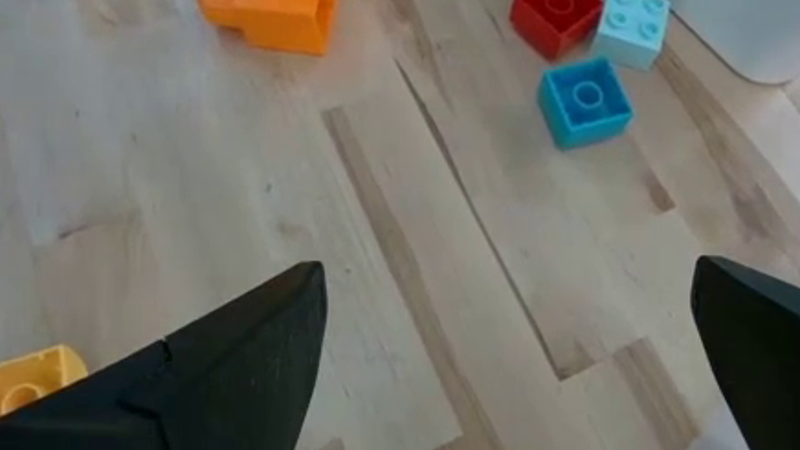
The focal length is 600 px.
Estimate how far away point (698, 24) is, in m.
0.307
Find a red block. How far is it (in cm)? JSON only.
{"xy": [556, 8], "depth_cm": 29.6}
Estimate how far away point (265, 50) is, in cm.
29.0
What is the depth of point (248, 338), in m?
0.075
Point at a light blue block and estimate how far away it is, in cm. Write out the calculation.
Location: (630, 32)
Edges: (601, 19), (663, 37)
Span in pixels = √((663 − 601)² + (37 − 19)²) = 65 px
Physical span ≈ 3.1 cm
Distance from the camera = focal length × physical span / span in pixels = 600 × 3.1 / 65 = 28.6 cm
